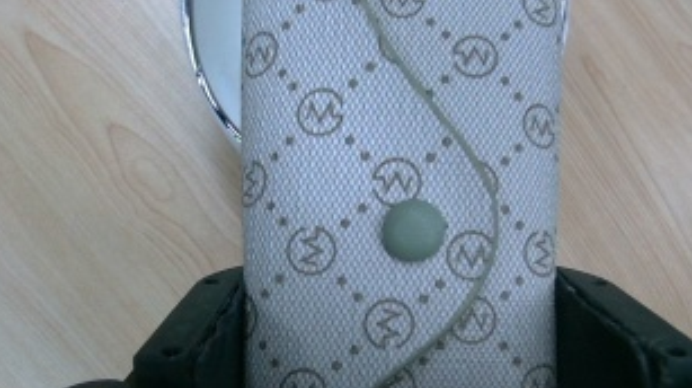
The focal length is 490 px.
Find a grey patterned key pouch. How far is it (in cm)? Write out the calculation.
Position in the image: (402, 86)
Opposite edges: (246, 241), (553, 241)
Apparent size = 553 - 246 = 307 px
True size ≈ 5.4 cm
Depth = focal length * true size / apparent size = 490 * 5.4 / 307 = 8.6 cm
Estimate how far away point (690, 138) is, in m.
0.28
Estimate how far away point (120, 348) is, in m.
0.23
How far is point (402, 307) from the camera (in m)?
0.08
